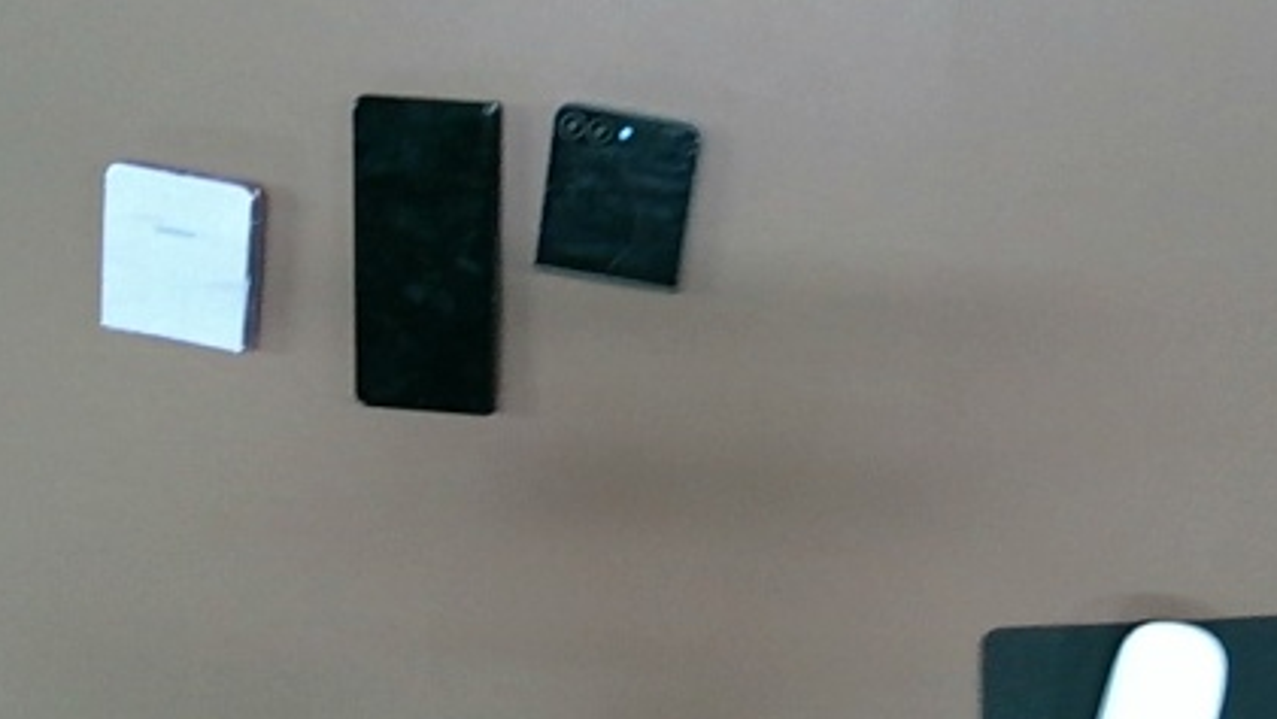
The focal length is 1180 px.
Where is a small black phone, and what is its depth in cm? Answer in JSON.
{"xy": [423, 153], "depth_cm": 56.9}
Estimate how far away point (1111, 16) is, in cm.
54.9
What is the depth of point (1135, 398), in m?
0.60
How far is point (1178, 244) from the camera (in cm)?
57.7
